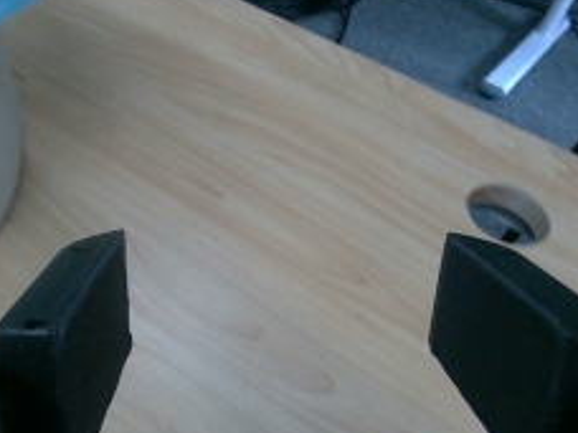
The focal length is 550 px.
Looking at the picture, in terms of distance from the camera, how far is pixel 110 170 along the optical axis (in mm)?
331

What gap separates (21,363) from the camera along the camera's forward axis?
66mm

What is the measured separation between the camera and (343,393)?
0.26 meters

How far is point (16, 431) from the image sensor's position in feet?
0.22

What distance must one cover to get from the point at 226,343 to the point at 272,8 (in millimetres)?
1452

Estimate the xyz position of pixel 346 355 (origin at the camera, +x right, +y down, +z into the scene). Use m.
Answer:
(0.027, 0.068, 0.270)

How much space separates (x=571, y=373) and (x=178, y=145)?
30.9cm

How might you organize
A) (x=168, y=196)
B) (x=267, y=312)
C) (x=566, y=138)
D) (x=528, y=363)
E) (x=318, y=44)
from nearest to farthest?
(x=528, y=363) → (x=267, y=312) → (x=168, y=196) → (x=318, y=44) → (x=566, y=138)

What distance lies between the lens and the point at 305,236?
317 millimetres

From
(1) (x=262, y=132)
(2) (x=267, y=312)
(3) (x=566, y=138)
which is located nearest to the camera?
(2) (x=267, y=312)

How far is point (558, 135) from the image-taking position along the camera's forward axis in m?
1.41

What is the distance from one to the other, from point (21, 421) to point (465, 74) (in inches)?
62.91

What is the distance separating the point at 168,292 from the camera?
0.28 m

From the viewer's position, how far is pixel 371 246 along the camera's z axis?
31.8 centimetres

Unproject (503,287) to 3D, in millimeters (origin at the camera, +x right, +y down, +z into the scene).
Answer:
(32, 11, 85)

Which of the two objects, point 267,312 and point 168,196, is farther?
point 168,196

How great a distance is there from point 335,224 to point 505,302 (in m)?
0.24

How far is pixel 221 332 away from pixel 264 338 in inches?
0.84

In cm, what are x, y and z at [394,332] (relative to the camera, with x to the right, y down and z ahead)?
(5.2, 5.9, 28.3)

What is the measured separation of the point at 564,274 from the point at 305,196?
5.94 inches

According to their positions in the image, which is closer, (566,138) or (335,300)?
(335,300)

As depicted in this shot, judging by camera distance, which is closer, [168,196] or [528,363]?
[528,363]

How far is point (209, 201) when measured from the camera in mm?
325
